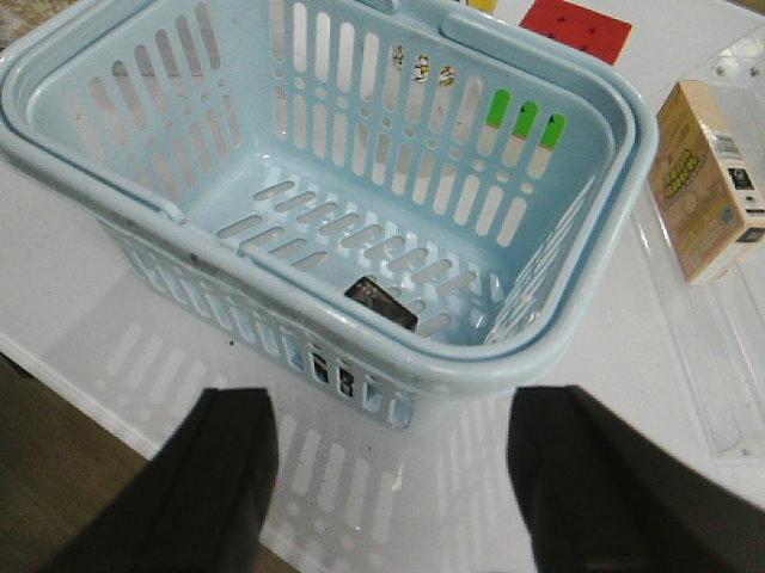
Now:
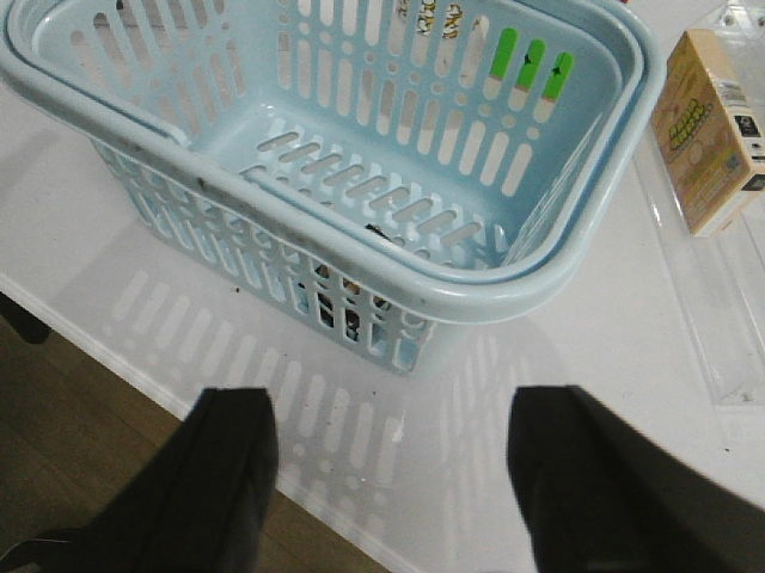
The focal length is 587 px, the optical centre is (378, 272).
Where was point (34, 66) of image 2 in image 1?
[28, 140]
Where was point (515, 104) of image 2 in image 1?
[509, 160]
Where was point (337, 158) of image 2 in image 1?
[333, 206]
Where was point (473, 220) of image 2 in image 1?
[469, 269]
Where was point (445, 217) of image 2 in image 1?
[440, 266]
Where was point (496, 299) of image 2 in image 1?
[490, 377]
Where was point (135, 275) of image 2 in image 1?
[129, 328]
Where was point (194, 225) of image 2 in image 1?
[188, 283]
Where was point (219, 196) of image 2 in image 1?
[211, 270]
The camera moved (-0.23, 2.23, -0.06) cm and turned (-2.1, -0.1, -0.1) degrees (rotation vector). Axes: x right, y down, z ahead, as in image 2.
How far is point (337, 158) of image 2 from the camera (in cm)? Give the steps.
In image 1: (333, 206)
Lens distortion: small
Without the rotation = (333, 206) rotated by (2.1, 0.1, 0.1) degrees = (334, 184)
Shift in y = 184 - 158 = 26 px
Pixels from centre = 184 - 272 = -88 px
Depth = (focal length * move down - pixels from centre * move ahead) / shift = (587 * 2.23 - (-88) * (-0.06)) / 26 = (1309.01 - 5.28) / 26 = 1303.73 / 26 = 50.1 cm
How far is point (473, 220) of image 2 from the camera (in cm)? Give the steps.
In image 1: (469, 269)
Lens distortion: small
Without the rotation = (469, 269) rotated by (2.1, 0.1, 0.1) degrees = (470, 248)
Shift in y = 248 - 220 = 28 px
Pixels from centre = 248 - 272 = -24 px
Depth = (focal length * move down - pixels from centre * move ahead) / shift = (587 * 2.23 - (-24) * (-0.06)) / 28 = (1309.01 - 1.44) / 28 = 1307.57 / 28 = 46.7 cm
